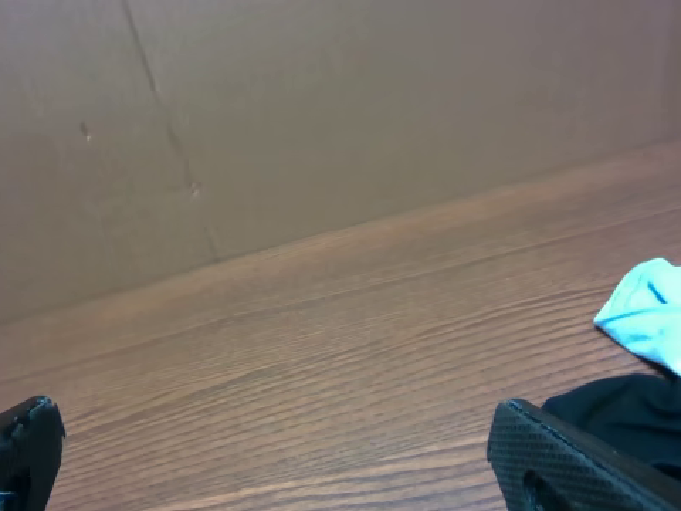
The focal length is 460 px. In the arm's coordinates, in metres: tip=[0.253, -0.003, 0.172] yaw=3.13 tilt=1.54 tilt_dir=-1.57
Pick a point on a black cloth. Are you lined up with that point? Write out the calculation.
Black cloth: pixel (641, 412)
Going straight down, the gripper lands: below the picture
Offset right in the picture ≈ 0.168 m
Offset up in the picture ≈ 0.127 m
Picture right, in the arm's axes = (cos(yaw), sin(yaw)) = (cos(3.13), sin(3.13)) = (-1.000, 0.012)
Picture up, in the arm's axes = (-sin(yaw), cos(yaw)) = (-0.012, -1.000)
Move = offset right × picture right + offset up × picture up = 0.168 × (-1.000, 0.012) + 0.127 × (-0.012, -1.000) = (-0.170, -0.125) m
New position = tip + move = (0.253, -0.003) + (-0.170, -0.125) = (0.083, -0.128) m
Distance to move = √((-0.170)² + (-0.125)²) = 0.211 m
Lined up (within 0.02 m)? 0.211 ≥ 0.02, so no
